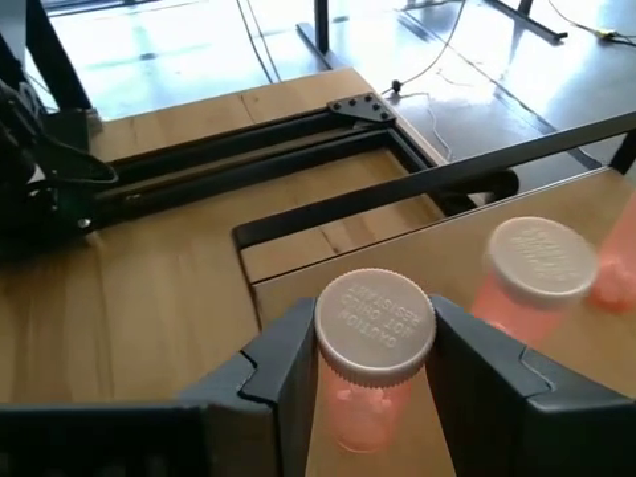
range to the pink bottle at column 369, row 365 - 0.086 m.
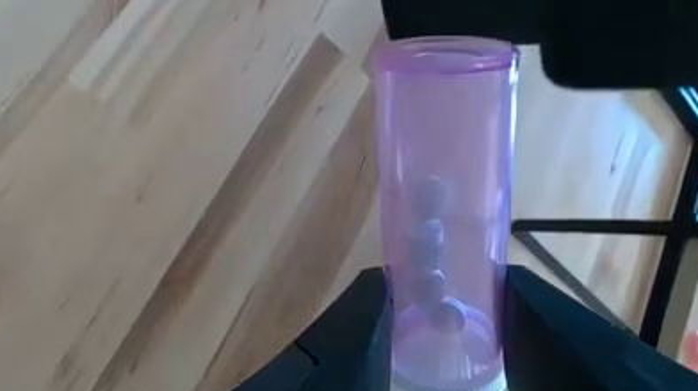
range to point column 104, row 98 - 0.282 m.
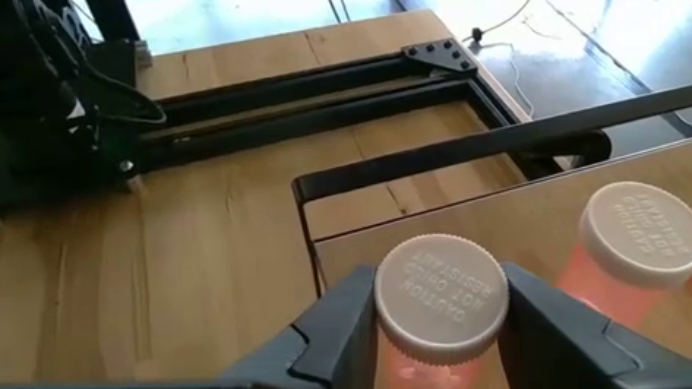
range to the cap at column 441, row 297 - 0.090 m.
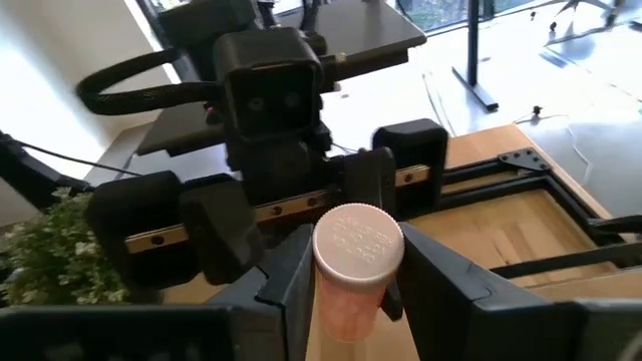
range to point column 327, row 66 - 0.185 m.
